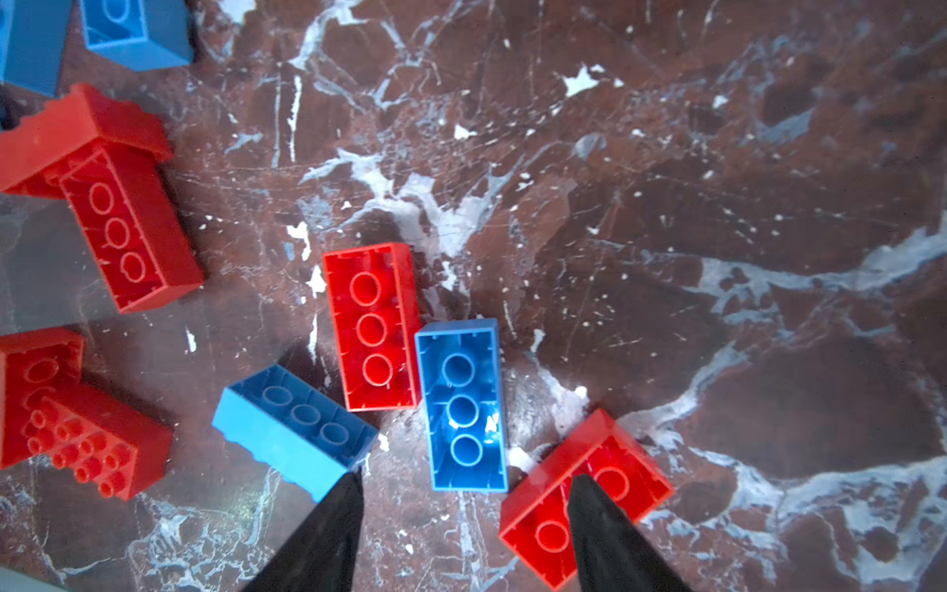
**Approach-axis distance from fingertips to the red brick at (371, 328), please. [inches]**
~2.4 inches

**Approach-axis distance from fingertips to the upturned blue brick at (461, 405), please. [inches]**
~1.8 inches

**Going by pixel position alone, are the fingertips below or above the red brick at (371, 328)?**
below

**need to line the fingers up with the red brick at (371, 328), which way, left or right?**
left

